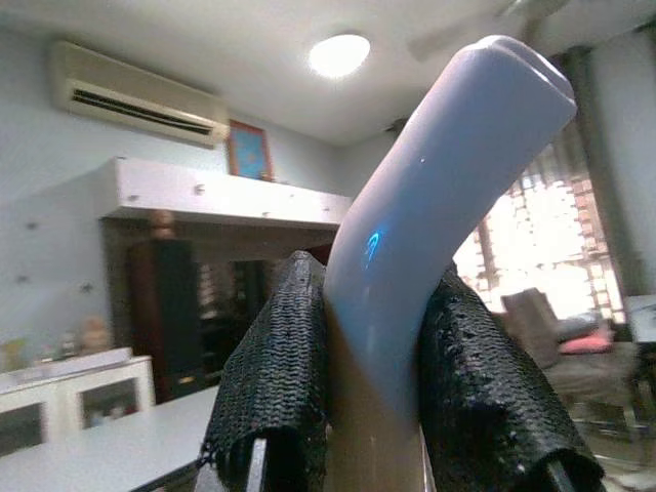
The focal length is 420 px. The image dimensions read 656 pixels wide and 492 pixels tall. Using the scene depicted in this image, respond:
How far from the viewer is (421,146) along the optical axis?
0.08m

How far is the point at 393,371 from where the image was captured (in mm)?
75

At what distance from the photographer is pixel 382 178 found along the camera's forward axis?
82 millimetres

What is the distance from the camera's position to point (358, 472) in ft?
0.27

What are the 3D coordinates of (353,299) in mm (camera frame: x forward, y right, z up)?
(77, 5, -10)

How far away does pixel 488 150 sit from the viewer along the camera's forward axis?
7.5 cm

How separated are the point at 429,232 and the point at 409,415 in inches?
1.32

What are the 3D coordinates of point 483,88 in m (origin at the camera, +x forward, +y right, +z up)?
(0.071, 0.026, 0.026)

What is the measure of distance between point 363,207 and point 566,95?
0.04 m

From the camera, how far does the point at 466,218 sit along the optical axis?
0.08 metres

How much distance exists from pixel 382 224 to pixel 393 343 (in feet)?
0.07

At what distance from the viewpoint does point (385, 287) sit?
2.93 inches

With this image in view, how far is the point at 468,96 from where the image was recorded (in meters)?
0.07

